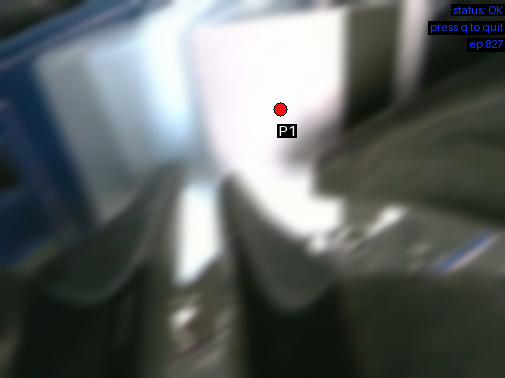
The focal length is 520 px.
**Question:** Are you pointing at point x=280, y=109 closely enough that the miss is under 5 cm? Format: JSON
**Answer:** {"estimate": true}

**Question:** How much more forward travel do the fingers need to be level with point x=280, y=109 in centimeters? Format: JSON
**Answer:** {"estimate_cm": 0.9}

